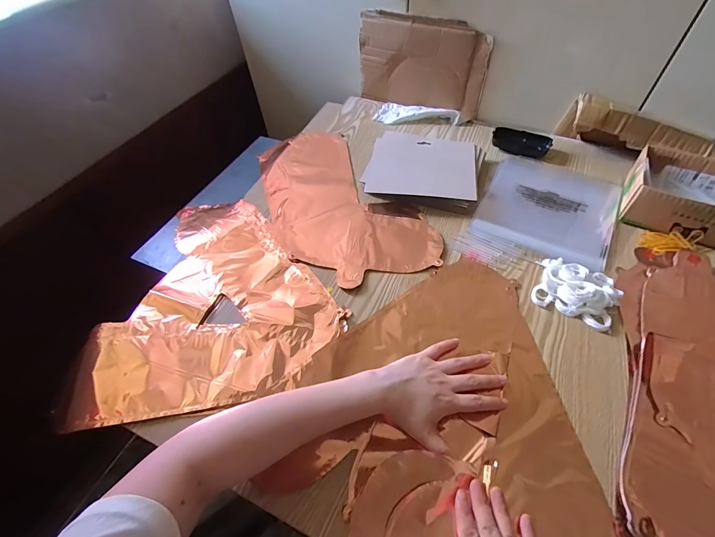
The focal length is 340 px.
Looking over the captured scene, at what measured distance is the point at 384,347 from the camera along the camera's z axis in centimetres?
46.0

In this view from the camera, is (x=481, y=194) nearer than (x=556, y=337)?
No

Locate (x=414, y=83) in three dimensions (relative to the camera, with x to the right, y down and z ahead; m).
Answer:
(0.131, -0.425, 0.793)

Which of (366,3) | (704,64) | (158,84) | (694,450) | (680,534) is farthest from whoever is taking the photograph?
(366,3)

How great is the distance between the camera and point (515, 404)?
1.341 feet

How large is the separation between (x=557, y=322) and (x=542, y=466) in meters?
0.187

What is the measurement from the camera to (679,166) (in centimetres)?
58.2

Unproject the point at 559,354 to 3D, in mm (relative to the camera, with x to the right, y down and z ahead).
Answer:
(261, 111, 445)

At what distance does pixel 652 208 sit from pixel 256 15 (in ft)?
3.570

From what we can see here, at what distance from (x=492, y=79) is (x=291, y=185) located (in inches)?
19.00

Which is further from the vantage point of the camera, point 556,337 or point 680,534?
point 556,337

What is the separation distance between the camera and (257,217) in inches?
24.85

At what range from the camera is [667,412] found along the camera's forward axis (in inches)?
15.34

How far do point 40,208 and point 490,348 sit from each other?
2.941 feet

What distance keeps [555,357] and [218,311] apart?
46.8 cm

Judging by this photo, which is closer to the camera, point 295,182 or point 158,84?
point 295,182

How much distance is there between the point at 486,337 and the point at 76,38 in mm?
990

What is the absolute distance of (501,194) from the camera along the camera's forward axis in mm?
622

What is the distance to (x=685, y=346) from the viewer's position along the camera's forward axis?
16.18 inches

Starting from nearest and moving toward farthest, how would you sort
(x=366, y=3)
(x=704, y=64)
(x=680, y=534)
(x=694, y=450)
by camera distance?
(x=680, y=534), (x=694, y=450), (x=704, y=64), (x=366, y=3)

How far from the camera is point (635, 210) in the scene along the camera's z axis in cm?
54.9

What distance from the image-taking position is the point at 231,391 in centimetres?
43.1

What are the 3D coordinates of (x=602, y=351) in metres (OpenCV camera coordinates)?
(0.314, 0.107, 0.443)
